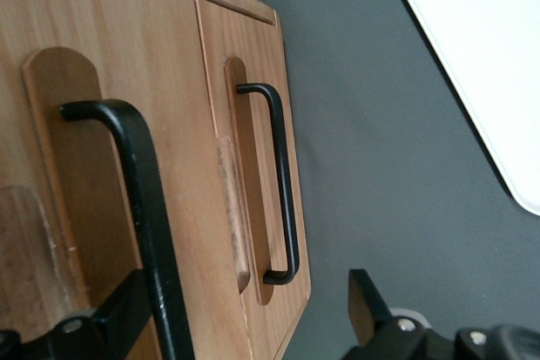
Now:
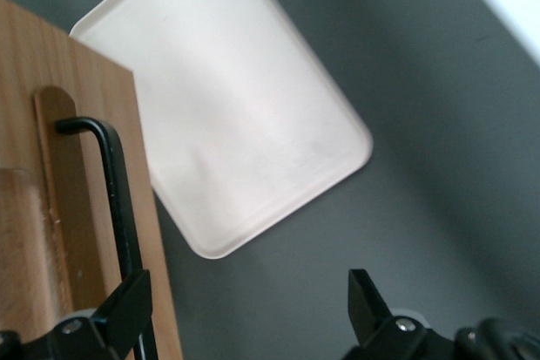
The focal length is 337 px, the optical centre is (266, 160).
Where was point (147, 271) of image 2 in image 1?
on the gripper
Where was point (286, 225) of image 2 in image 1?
out of view
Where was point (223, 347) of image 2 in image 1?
[528, 321]
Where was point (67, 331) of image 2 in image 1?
on the gripper
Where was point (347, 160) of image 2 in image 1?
out of view
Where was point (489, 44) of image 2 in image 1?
out of view
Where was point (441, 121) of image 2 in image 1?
out of view
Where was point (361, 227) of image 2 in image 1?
out of view
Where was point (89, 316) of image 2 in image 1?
on the gripper
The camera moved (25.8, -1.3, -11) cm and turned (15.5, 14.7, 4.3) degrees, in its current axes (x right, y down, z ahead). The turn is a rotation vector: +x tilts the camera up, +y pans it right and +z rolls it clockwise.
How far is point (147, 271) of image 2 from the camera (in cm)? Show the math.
Match in image 1: it moves with the camera, so can't triangulate
Estimated depth ≈ 13.7 cm
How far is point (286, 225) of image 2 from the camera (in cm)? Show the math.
Match in image 1: out of view, so can't triangulate
Estimated depth ≈ 45.0 cm
